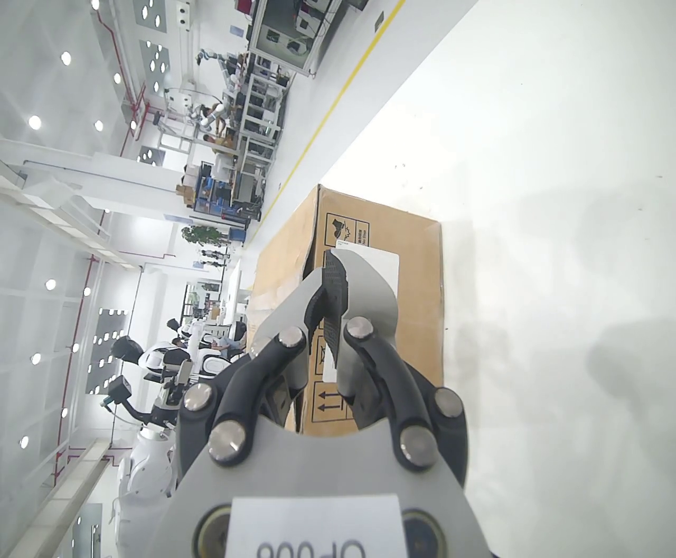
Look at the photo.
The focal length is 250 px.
Is the point at 243,130 farther from the camera than the point at 376,57, or is it the other way around?
the point at 243,130
Any idea how far the point at 376,57 is from the point at 175,207?
approx. 526 cm
Check whether the distance from the camera to the point at 279,126 exceeds 1000 cm. Answer yes or no.
no
I'd like the distance from the camera to the point at 491,140.
approx. 24 cm
